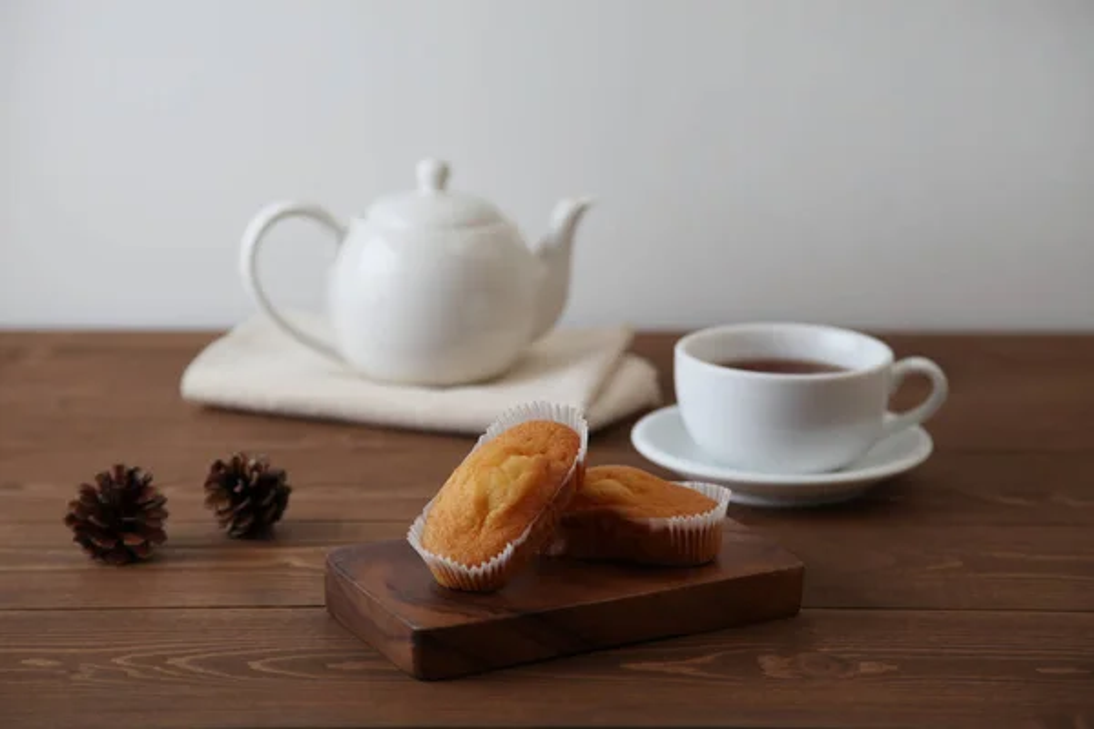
How far back from the lens is the white paper cupcake liner @ (x=538, y=523), in centimetres?
Answer:
93.9 centimetres
Assess if the white ceramic teapot is at a larger distance from the camera than the white saucer. True or false?
Answer:
True
How far does the white cloth napkin lie from the point of view of this shot, in centimetres?
Answer:
122.7 centimetres
Depth to the white teacup, please. Report lengths in centimetres.
Answer:
108.1 centimetres
Estimate, in the real 3D scene, the distance from the white saucer @ (x=774, y=489) to the white cloth napkin @ (x=422, y=409). Report lengths in centimetres.
Answer:
22.3 centimetres
Find the depth of the muffin @ (x=502, y=498). Report lengths in centimetres.
Answer:
93.6 centimetres
